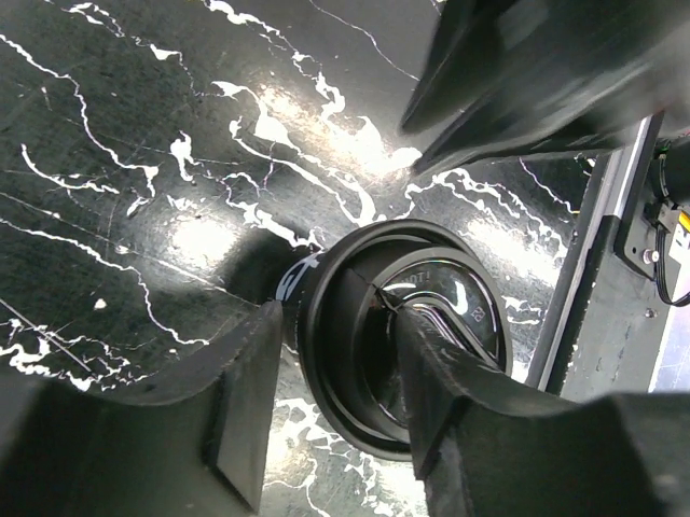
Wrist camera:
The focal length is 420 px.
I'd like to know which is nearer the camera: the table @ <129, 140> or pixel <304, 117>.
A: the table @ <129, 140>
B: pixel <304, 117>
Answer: A
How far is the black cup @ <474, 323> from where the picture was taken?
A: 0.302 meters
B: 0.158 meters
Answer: B
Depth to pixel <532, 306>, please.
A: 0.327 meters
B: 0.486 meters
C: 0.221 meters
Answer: A
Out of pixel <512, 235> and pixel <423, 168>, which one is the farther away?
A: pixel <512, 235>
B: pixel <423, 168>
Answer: A
